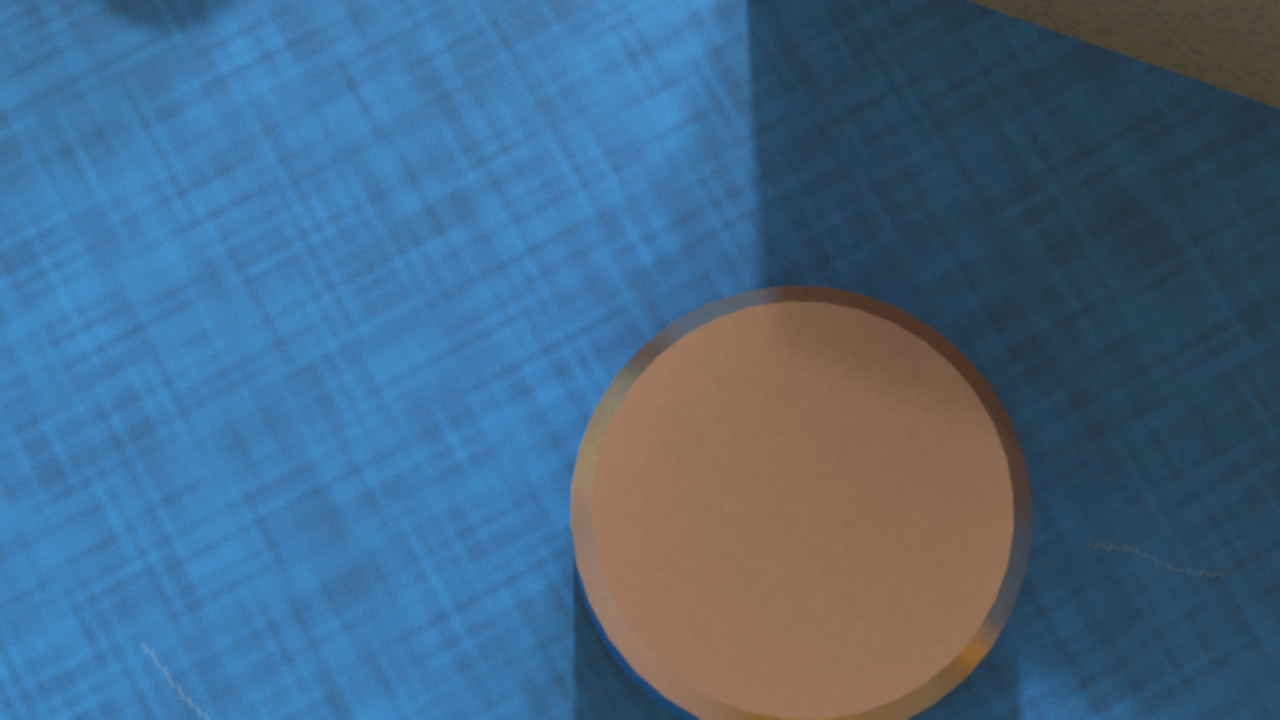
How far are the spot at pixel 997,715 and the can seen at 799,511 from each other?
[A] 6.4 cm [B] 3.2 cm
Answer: [A] 6.4 cm
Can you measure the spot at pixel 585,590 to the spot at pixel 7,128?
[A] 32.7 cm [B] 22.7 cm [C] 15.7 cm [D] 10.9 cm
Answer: [C] 15.7 cm
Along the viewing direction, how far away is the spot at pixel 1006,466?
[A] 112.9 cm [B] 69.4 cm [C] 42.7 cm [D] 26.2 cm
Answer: [C] 42.7 cm
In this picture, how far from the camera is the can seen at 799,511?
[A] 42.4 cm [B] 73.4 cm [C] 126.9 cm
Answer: [A] 42.4 cm
